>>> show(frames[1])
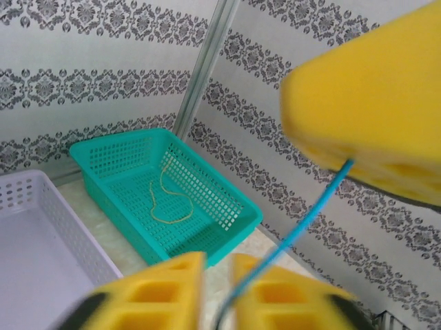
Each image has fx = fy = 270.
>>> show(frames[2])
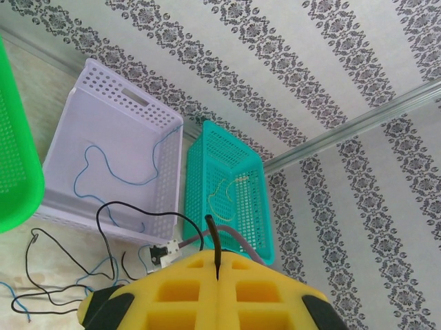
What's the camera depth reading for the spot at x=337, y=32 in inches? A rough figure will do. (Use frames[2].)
Approx. 23 inches
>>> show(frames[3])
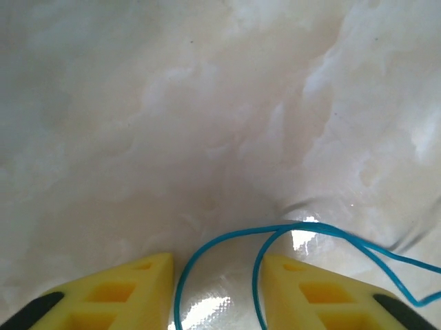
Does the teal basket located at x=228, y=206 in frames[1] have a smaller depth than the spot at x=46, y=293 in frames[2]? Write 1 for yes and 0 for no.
0
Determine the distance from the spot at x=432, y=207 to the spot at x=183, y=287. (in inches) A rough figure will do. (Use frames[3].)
Approx. 4 inches
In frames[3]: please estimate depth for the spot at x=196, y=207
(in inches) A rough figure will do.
Approx. 4 inches
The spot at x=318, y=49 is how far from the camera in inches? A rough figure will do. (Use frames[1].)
Approx. 23 inches
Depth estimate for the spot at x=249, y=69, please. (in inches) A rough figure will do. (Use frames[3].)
Approx. 3 inches
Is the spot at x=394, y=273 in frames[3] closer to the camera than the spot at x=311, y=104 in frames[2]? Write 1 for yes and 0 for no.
1
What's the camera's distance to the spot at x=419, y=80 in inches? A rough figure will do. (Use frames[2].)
Approx. 28 inches
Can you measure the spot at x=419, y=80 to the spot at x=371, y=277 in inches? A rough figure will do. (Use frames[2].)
Approx. 21 inches
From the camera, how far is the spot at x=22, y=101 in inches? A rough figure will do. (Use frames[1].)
Approx. 18 inches
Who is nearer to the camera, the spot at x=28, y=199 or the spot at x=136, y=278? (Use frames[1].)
The spot at x=136, y=278
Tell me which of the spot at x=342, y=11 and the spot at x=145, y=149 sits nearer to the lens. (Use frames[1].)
The spot at x=342, y=11
